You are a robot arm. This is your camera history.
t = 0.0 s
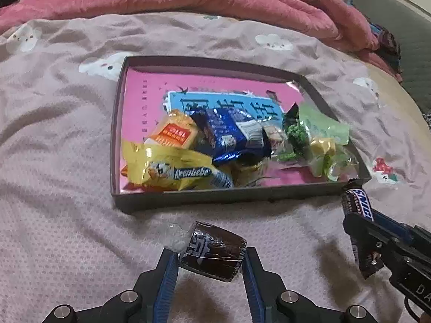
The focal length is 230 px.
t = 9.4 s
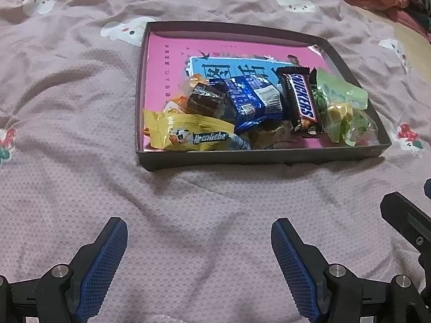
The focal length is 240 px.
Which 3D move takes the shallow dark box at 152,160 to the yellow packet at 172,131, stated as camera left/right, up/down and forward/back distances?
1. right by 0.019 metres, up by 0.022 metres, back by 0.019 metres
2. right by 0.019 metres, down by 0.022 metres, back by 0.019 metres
1
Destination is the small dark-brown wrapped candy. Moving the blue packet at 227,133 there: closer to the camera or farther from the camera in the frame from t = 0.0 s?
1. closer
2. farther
1
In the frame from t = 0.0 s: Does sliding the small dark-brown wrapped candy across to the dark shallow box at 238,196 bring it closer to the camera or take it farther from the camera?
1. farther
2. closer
1
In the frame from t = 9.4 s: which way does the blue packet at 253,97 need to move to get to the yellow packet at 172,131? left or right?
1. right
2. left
2
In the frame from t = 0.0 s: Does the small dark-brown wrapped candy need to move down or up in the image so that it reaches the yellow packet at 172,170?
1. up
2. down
1
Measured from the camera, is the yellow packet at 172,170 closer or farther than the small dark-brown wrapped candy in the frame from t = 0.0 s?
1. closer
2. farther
2
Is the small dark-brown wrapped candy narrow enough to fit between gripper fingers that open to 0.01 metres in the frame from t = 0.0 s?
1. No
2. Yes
1
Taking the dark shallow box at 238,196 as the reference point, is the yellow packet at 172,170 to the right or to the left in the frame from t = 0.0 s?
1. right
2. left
2
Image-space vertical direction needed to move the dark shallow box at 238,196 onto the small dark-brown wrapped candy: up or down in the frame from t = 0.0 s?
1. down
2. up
1
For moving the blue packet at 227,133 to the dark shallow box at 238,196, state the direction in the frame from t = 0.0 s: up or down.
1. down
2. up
1
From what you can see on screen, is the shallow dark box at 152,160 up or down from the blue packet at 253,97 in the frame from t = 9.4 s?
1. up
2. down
2
